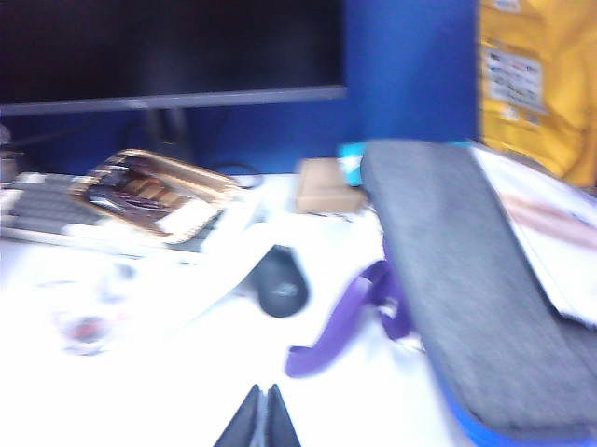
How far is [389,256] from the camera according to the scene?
41.7 centimetres

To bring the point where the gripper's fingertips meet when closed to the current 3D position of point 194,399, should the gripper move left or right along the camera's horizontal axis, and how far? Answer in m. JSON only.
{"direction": "left", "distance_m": 0.086}

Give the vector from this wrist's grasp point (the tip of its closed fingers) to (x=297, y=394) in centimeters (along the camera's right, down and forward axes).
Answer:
(0.3, 11.1, 27.1)

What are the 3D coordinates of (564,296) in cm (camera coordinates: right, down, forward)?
(19.4, 5.5, 31.6)

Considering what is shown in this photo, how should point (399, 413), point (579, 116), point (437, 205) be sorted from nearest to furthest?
point (399, 413)
point (437, 205)
point (579, 116)

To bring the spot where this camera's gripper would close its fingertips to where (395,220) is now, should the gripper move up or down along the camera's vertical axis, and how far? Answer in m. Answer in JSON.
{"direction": "up", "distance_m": 0.039}

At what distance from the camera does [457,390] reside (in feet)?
0.934

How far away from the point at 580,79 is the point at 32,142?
87.7cm

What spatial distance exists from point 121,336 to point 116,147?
47.4 centimetres

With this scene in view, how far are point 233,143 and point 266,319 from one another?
42.7 centimetres

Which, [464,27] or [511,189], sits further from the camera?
[464,27]

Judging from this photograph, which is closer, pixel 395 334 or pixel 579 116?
pixel 395 334

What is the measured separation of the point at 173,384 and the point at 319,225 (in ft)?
1.028

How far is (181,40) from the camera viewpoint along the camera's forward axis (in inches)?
23.42

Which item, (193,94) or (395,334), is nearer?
(395,334)

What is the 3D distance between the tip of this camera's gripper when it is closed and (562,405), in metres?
0.263

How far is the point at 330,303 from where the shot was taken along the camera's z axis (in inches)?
18.49

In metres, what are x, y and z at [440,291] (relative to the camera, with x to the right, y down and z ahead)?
(0.117, 0.059, 0.363)

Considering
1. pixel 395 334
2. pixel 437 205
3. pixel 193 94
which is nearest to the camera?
pixel 395 334

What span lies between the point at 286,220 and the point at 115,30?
35.9 centimetres

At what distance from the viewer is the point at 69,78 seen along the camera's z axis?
632 millimetres

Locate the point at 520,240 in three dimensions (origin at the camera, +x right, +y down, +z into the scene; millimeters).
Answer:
(191, 16, 374)

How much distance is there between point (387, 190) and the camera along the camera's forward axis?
19.03 inches

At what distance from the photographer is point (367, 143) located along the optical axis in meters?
0.572

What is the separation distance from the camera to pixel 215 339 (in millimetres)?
433

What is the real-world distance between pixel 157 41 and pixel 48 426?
490mm

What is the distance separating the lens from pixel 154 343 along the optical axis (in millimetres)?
435
